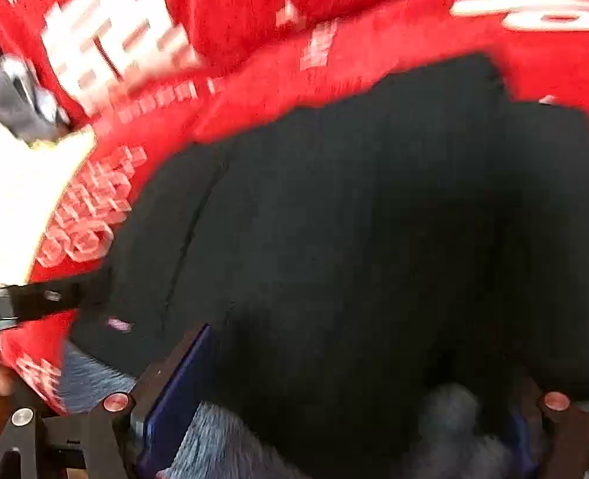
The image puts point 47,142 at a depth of 0.63 m.
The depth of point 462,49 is 0.24 m.
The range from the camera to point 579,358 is 0.08 m.
